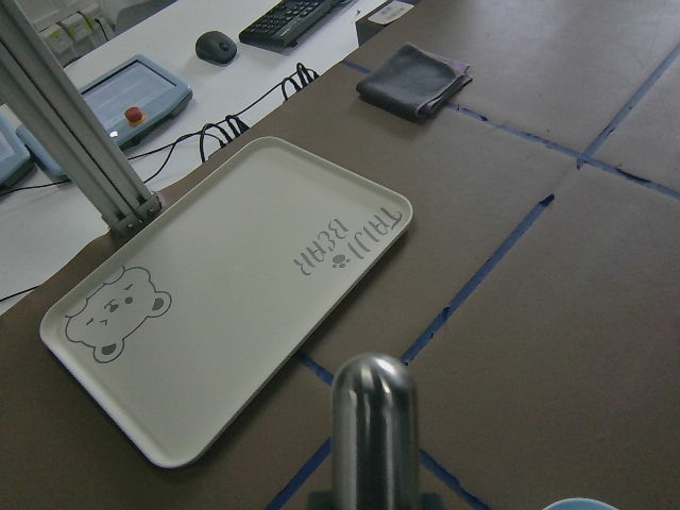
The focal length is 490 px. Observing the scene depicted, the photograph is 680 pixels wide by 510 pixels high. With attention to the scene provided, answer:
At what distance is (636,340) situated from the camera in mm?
438

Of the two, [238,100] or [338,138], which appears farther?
[238,100]

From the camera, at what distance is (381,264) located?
533 millimetres

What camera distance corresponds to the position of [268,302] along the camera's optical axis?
52.4 cm

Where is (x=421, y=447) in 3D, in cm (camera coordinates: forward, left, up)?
(41.7, -6.8, -16.0)

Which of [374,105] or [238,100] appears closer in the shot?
[374,105]

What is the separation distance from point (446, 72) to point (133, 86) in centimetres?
65.0

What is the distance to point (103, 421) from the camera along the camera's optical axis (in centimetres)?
47.7

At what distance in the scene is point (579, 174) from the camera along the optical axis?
0.56m

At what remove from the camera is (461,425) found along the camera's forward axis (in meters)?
0.42

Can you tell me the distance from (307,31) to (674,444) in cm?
97.6

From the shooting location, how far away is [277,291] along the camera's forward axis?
20.90 inches

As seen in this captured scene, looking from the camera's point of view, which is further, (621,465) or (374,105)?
(374,105)

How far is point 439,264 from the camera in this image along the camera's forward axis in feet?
1.71

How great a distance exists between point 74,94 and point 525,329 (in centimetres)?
49.6

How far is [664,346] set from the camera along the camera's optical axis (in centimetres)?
43.1

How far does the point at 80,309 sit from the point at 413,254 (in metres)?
0.38

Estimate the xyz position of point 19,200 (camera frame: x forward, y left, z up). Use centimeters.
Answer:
(87.5, 57.0, 10.2)

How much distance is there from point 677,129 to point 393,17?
1.716 feet

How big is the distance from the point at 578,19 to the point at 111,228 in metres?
0.74

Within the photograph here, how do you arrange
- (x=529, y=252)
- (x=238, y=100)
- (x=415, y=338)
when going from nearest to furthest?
(x=415, y=338) < (x=529, y=252) < (x=238, y=100)

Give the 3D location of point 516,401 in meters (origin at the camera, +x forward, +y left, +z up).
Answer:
(0.426, -0.152, -0.124)

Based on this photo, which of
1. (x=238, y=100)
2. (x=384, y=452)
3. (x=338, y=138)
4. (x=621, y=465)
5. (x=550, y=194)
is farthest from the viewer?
(x=238, y=100)
